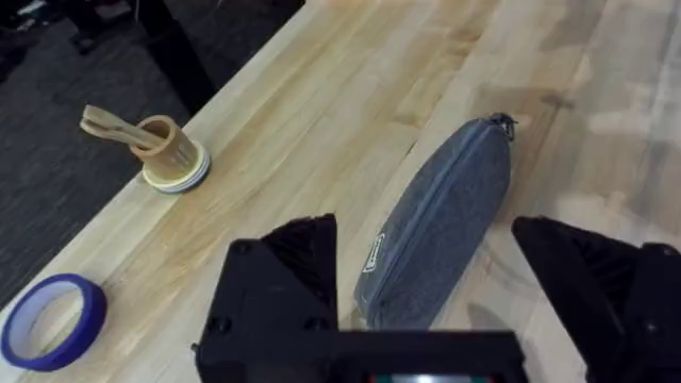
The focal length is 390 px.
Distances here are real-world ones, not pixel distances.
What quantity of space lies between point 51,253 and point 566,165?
1876mm

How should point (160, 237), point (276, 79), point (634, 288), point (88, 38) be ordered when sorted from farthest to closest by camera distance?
point (88, 38)
point (276, 79)
point (160, 237)
point (634, 288)

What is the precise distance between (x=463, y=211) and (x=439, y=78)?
0.260 meters

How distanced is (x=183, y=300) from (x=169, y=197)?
0.146 m

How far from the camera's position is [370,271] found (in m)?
0.347

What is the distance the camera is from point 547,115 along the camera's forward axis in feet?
1.538

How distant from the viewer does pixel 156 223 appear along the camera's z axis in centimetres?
47.5

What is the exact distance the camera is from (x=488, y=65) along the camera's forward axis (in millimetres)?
531

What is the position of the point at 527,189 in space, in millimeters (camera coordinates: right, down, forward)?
(205, -6, 419)

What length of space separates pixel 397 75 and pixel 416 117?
3.48 inches

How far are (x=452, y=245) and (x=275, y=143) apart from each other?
0.917 ft

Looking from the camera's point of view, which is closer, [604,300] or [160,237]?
[604,300]

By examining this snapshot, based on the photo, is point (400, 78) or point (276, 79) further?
point (276, 79)

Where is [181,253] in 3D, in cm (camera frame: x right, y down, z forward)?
(-17.9, 6.7, 44.5)

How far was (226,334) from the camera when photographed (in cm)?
10.7

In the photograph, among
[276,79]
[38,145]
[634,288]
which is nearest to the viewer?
[634,288]

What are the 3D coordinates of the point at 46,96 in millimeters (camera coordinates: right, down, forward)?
(-1667, -567, 2217)

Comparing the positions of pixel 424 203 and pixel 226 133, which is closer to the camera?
pixel 424 203

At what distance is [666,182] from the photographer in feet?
1.303

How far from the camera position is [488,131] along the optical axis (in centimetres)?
36.9

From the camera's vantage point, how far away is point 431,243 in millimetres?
319

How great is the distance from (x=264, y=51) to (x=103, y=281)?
1.352 feet

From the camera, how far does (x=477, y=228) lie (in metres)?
0.361
